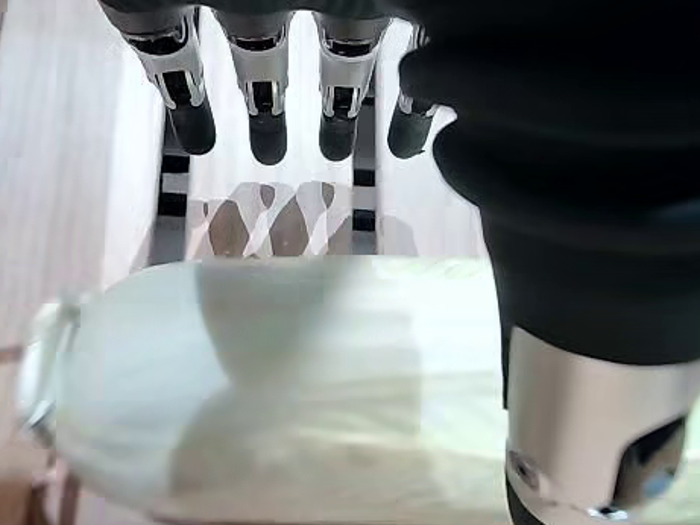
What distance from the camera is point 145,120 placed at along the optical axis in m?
0.200

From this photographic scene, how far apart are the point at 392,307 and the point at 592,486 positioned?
0.218 feet

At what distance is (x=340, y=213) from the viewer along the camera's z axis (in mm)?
220

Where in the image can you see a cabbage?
[315, 390]

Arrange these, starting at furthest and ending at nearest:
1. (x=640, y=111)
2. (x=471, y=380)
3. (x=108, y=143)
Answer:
(x=108, y=143) → (x=471, y=380) → (x=640, y=111)

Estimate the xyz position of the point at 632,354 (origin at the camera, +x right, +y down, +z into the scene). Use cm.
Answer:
(3.9, 1.3, 7.0)

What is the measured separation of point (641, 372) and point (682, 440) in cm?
1.7

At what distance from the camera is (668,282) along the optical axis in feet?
0.208

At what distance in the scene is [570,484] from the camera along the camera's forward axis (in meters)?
0.082

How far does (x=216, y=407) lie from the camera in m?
0.120

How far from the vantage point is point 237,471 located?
0.120m

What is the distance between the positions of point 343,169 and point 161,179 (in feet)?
0.273

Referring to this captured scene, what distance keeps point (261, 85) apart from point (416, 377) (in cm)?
9.8

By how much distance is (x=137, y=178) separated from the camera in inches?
7.59

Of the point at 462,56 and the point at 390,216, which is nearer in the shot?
the point at 462,56

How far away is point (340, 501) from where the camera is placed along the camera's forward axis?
0.126 meters

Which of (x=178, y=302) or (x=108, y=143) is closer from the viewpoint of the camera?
(x=178, y=302)

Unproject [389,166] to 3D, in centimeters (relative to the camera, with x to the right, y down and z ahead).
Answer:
(1.9, -4.7, 23.3)
